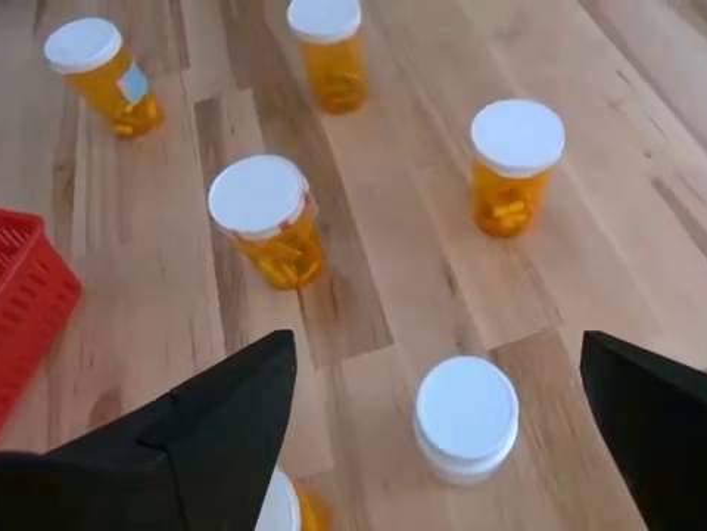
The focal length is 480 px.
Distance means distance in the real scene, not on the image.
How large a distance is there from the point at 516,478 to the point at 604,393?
140mm

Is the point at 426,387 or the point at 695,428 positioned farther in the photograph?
the point at 426,387

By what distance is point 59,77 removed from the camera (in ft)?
1.34

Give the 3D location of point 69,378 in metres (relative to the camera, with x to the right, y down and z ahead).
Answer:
(-0.152, 0.061, 0.271)

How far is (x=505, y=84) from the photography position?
331mm

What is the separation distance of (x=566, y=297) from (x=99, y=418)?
0.828ft

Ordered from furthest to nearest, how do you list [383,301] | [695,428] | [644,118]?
[644,118] > [383,301] > [695,428]

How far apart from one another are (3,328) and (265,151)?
0.581 ft

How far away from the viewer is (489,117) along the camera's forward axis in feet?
0.76

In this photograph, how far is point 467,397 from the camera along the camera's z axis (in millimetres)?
163

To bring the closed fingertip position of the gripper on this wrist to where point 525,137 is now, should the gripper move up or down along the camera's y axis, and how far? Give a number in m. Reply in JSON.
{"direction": "up", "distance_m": 0.080}

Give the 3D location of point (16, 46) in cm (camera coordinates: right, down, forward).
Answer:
(-28.7, -18.8, 43.7)

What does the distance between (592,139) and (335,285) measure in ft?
0.63

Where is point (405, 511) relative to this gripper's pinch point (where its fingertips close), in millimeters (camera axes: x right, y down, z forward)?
(2, 91, 104)

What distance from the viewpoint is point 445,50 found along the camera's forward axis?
0.36 metres

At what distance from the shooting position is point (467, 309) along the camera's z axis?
25.3cm

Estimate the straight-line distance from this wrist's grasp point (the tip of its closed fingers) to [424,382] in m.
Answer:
0.07

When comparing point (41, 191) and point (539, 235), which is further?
point (41, 191)

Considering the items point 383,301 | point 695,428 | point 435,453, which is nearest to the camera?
point 695,428

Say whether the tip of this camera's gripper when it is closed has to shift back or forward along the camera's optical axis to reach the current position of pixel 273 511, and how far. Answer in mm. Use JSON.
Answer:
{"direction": "forward", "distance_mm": 56}

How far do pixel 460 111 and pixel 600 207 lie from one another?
0.380 feet

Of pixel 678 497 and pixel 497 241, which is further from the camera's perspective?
pixel 497 241

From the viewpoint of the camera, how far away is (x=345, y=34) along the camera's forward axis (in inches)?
11.27

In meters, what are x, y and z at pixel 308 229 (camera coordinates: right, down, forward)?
(-0.022, -0.018, 0.248)

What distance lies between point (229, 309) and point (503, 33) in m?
0.29

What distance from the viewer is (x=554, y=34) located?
34.9cm

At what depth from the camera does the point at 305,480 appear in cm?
22.5
